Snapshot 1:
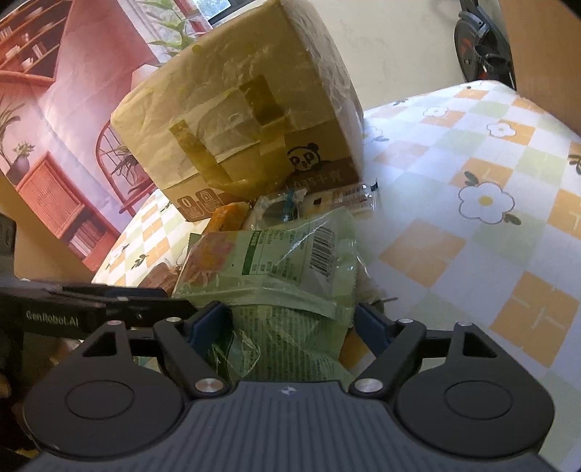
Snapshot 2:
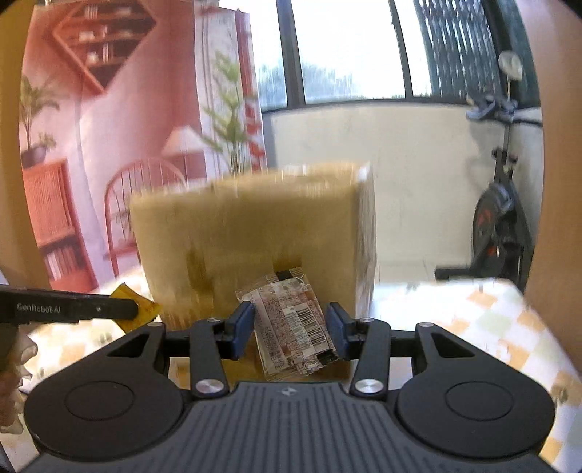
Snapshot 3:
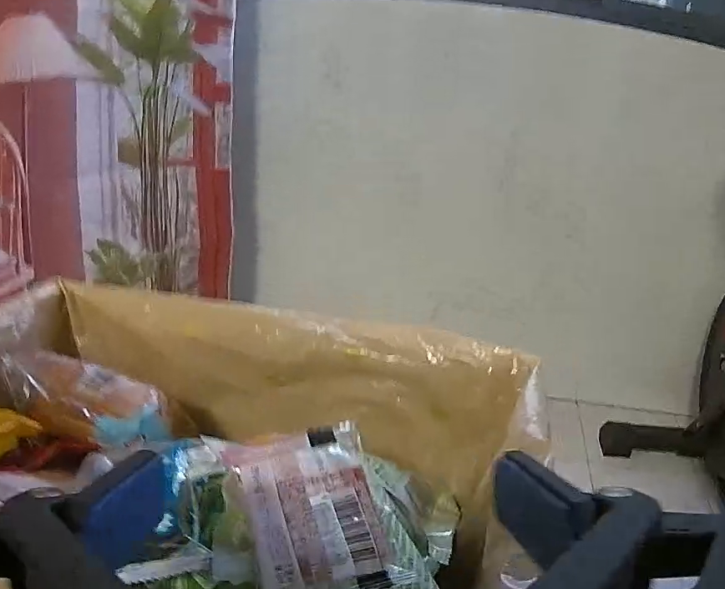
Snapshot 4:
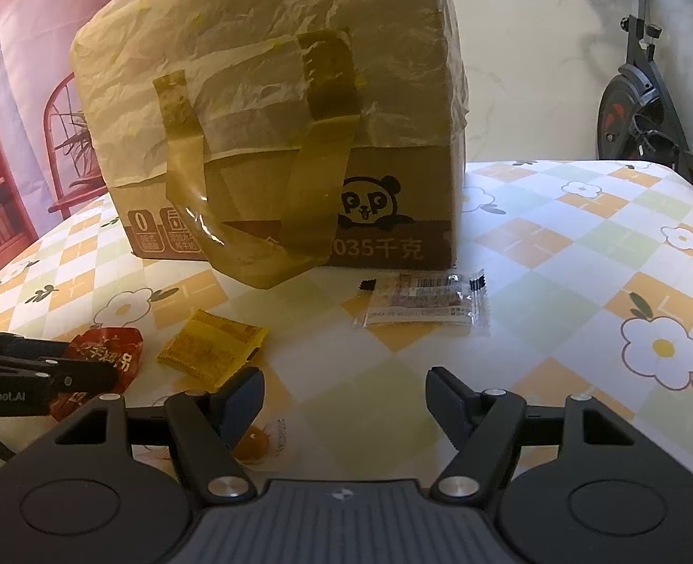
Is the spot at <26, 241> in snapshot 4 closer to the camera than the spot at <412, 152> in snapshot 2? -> Yes
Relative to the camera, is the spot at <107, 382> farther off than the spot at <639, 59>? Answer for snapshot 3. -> No
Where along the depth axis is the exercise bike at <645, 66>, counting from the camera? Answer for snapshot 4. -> 0.777 meters
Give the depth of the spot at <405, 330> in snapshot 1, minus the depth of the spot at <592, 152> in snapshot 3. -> -1.299 meters
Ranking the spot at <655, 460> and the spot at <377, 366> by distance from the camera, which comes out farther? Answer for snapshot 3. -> The spot at <655, 460>
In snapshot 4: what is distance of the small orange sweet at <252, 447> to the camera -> 0.157 meters
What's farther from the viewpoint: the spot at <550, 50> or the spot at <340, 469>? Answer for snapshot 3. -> The spot at <550, 50>
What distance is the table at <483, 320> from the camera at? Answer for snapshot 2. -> 0.317 meters
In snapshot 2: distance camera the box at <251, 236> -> 0.248 meters
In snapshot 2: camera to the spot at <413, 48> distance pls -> 1.273 meters
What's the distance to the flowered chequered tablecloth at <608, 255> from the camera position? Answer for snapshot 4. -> 0.228 meters
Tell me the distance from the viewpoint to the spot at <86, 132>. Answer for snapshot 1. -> 0.819 meters
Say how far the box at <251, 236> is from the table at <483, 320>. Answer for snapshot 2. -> 0.356 meters
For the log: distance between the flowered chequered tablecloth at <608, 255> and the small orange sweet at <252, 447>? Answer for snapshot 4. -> 0.251 meters
